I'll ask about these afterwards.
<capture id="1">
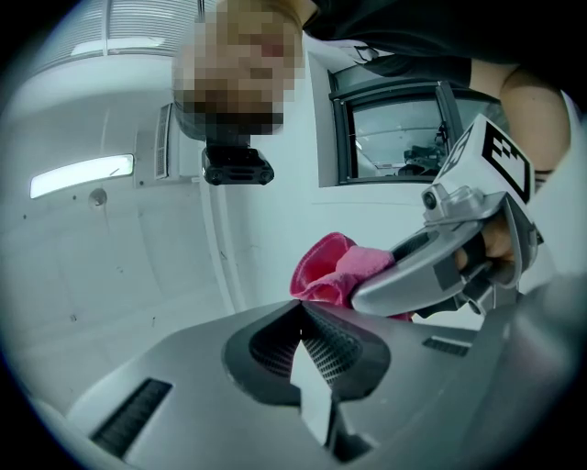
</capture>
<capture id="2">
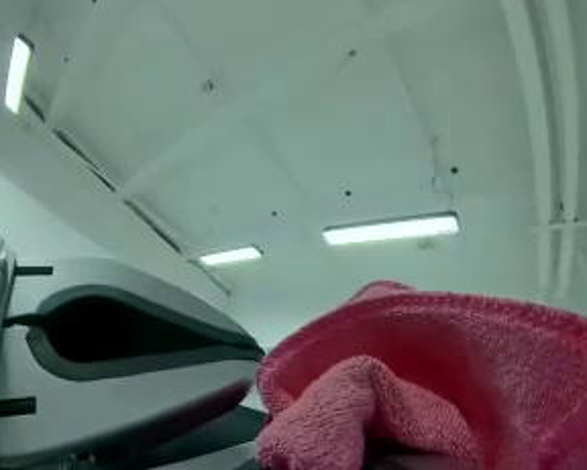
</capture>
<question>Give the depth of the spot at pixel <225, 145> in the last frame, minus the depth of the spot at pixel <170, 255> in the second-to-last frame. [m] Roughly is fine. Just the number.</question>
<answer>1.6</answer>
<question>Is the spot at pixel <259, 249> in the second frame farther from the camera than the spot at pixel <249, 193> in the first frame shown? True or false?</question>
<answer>true</answer>
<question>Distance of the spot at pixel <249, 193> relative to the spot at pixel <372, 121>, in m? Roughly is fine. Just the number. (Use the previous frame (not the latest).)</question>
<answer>1.3</answer>
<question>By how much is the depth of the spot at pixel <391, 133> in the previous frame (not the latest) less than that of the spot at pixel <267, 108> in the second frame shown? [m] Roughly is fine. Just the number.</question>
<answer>1.9</answer>
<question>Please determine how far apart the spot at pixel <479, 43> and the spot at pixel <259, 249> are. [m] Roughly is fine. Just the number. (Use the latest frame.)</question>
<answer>3.1</answer>
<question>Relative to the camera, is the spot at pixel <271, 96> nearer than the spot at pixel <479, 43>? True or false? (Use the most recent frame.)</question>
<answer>false</answer>
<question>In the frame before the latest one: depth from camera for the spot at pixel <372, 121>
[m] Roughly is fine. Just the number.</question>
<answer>0.7</answer>
